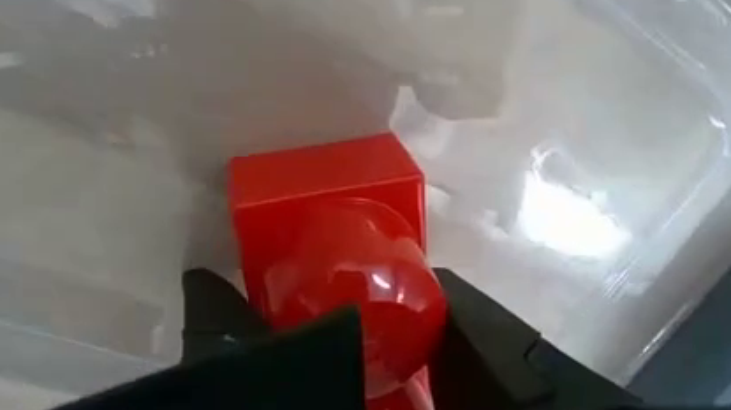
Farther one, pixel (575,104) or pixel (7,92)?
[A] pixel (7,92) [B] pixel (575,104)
B
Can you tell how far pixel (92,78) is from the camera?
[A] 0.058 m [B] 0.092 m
B
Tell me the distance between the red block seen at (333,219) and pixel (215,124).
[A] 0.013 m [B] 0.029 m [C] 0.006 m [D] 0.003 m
B
